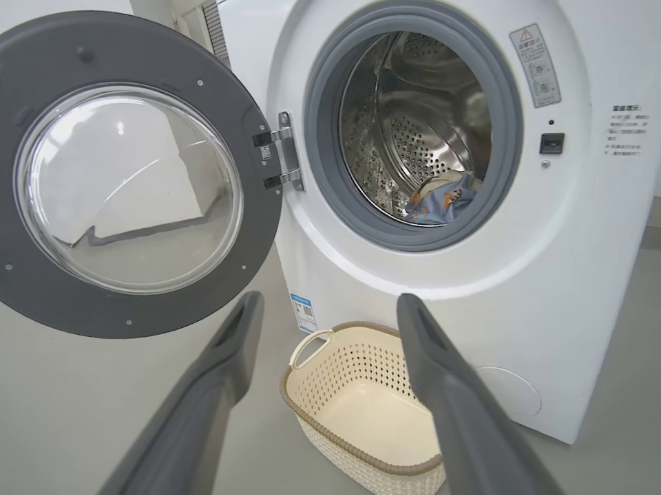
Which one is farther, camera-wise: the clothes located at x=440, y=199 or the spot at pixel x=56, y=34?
The clothes located at x=440, y=199, I'd say.

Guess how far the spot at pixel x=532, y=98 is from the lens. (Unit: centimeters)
Looks like 33.8 centimeters.

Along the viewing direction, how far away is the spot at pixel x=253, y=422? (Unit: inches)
About 24.4 inches from the camera.

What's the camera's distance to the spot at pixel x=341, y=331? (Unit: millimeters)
Somewhere near 616 millimeters.

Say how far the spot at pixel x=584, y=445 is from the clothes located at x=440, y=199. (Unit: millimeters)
Somewhere around 422 millimeters.

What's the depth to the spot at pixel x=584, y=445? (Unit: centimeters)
The depth is 48.6 centimeters.

